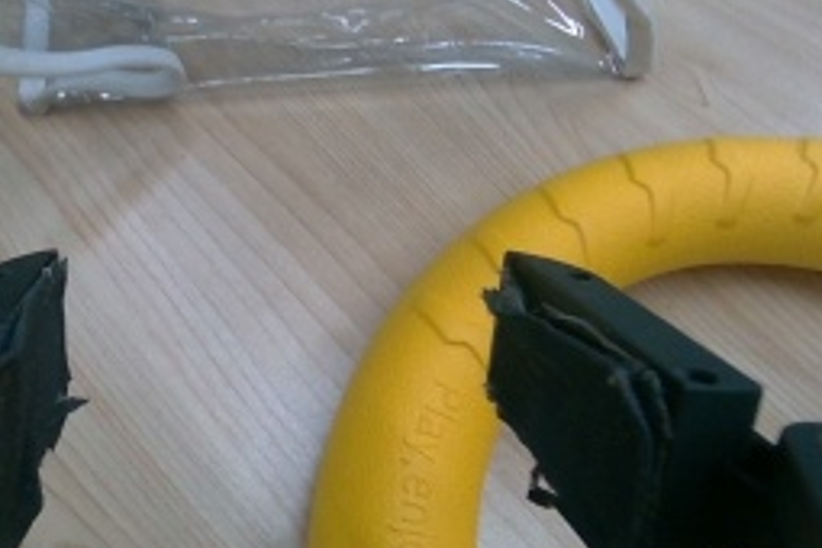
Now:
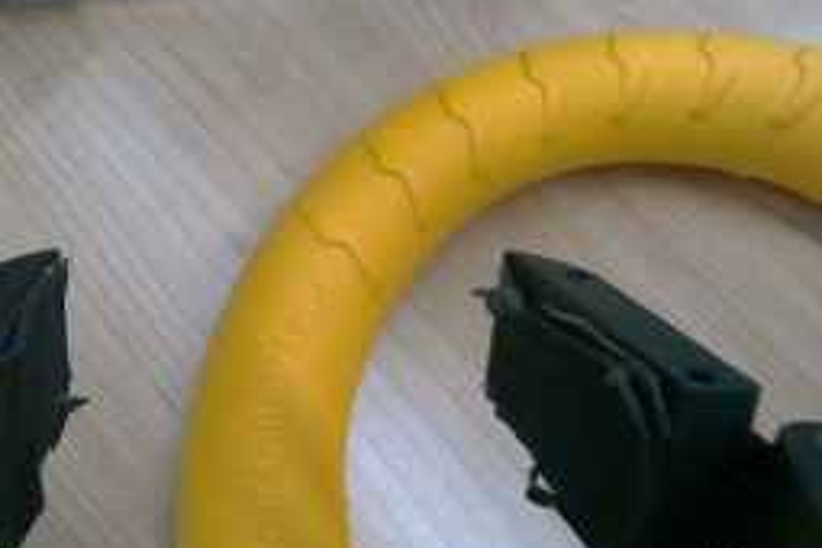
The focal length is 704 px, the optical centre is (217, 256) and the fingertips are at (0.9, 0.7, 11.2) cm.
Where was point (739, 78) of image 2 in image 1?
out of view
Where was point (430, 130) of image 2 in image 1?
[542, 231]
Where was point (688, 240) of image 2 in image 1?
[794, 341]
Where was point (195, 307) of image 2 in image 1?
[300, 403]
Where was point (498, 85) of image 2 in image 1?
[603, 188]
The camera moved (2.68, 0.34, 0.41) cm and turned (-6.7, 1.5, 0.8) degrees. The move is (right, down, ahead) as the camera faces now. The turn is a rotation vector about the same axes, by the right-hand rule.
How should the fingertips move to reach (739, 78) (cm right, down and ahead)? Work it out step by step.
In image 1: out of view, so can't triangulate
Depth ~ 19.4 cm
Right of the camera ~ 14.6 cm
Down from the camera ~ -5.0 cm
From the fingertips = (right, down, depth) - fingertips = (14.6, -5.0, 19.4) - (0.9, 0.7, 11.2) = (13.7, -5.7, 8.2) cm
Would the fingertips close on that exact spot? no
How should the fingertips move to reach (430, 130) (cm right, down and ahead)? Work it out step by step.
In image 1: (542, 231)
Lens distortion: small
Without the rotation = (542, 231) rotated by (6.7, -1.5, -0.8) degrees = (522, 144)
Shift in x = 522 - 430 = 92 px
Pixels from centre = 522 - 217 = 305 px
Depth = (focal length * move right - pixels from centre * move ahead) / shift = (704 * 2.68 - 305 * 0.41) / 92 = (1886.72 - 125.05) / 92 = 1761.67 / 92 = 19.1 cm
Right of the camera = (x - centre x) * depth / focal length = (430 - 217) * 19.1 / 704 = 5.8 cm
Down from the camera = (y - centre y) * depth / focal length = (130 - 256) * 19.1 / 704 = -3.4 cm
From the fingertips = (right, down, depth) - fingertips = (5.8, -3.4, 19.1) - (0.9, 0.7, 11.2) = (4.9, -4.1, 7.9) cm
Would the fingertips close on that exact spot? no
